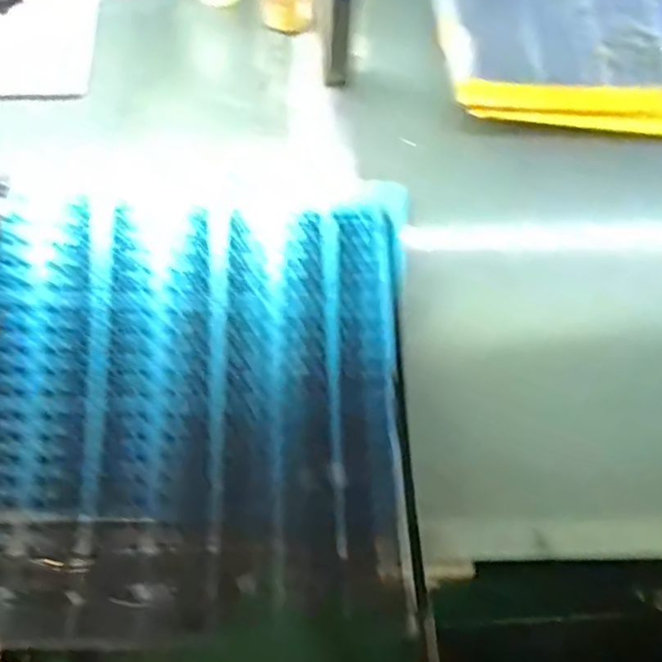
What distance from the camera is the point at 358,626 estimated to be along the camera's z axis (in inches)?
45.72

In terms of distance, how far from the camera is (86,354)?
475 mm

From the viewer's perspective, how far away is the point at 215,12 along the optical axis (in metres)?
0.76

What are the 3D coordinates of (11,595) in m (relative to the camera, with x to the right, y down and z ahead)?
(-0.214, 0.178, 0.394)

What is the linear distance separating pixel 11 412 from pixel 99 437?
0.224ft

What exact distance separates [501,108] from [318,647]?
3.207 feet

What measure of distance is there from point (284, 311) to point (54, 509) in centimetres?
22.9

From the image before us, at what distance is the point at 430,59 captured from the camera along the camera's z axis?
0.88m

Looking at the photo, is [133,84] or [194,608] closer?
[194,608]

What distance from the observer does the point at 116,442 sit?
1.494ft

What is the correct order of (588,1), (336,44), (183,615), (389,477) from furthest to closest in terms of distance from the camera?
1. (588,1)
2. (336,44)
3. (389,477)
4. (183,615)

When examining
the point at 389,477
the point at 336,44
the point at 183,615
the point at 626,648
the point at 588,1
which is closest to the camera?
the point at 183,615

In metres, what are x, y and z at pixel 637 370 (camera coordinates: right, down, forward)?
(0.339, 0.050, 0.712)

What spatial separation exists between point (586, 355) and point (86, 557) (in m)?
0.56

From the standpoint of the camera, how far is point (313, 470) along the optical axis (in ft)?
1.51

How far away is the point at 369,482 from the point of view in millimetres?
459

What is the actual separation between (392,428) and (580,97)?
0.45m

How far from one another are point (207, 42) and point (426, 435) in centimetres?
48.8

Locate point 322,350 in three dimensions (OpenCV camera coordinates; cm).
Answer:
(-0.8, 2.0, 50.3)

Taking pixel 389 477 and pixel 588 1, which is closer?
pixel 389 477

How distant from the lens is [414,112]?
877mm

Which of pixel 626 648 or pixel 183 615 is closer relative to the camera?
pixel 183 615

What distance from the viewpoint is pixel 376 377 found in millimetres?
493
